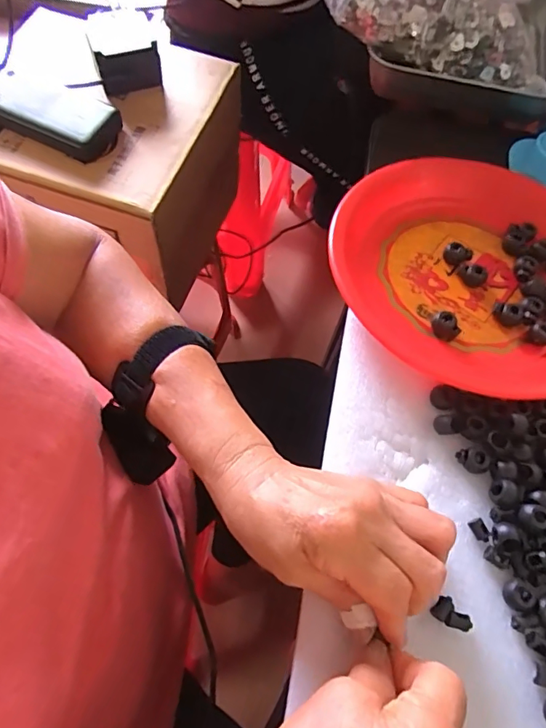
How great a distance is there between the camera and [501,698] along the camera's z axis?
275 mm

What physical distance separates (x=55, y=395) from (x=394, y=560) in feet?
0.677

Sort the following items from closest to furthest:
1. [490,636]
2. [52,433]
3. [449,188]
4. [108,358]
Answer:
[52,433]
[490,636]
[108,358]
[449,188]

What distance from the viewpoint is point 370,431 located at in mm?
337

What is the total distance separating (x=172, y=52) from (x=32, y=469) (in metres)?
0.604

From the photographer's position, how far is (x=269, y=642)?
3.332 ft

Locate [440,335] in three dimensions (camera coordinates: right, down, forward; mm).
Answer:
(125, -21, 368)

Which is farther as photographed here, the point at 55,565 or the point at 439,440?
the point at 439,440

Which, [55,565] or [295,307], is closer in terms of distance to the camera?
[55,565]

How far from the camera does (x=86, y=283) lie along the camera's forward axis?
0.352m

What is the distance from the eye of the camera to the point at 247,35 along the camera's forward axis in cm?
71.5

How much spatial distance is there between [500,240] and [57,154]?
467 millimetres

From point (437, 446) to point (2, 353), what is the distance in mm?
278

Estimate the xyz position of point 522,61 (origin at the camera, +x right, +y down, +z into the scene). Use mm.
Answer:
(230, -279, 462)

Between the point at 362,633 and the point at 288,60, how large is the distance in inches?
30.46

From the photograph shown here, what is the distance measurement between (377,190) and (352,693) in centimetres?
36.8

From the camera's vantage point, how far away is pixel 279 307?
1241 mm

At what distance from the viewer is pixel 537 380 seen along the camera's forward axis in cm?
33.9

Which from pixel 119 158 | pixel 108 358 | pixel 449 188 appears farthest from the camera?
pixel 119 158

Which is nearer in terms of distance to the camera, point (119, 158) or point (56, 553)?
point (56, 553)

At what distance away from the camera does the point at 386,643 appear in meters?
0.263

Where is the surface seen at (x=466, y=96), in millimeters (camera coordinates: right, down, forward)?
(183, -252, 470)

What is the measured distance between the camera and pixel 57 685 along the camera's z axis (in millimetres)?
240
